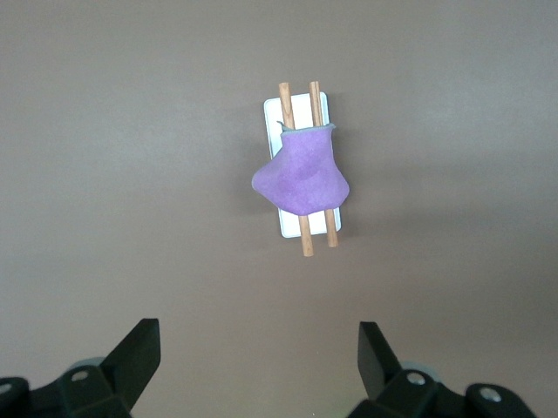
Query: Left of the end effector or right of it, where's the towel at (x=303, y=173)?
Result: right
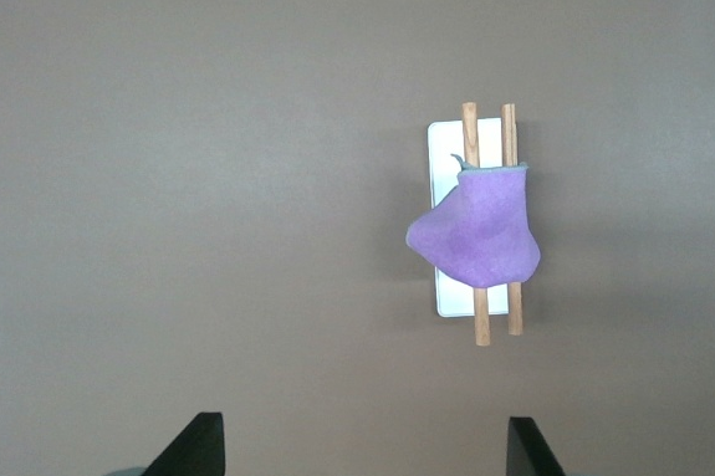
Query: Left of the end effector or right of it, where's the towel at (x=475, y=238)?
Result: right
